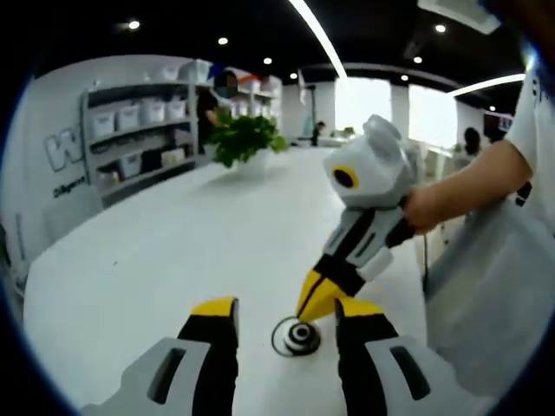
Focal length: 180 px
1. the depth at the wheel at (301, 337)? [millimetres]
168 millimetres
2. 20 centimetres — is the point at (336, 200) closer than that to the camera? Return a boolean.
false
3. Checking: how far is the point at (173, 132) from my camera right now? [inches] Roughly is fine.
86 inches
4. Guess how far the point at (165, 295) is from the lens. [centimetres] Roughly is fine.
24 centimetres
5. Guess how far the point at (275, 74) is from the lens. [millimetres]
3870 millimetres
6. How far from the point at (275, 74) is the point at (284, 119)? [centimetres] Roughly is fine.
135 centimetres
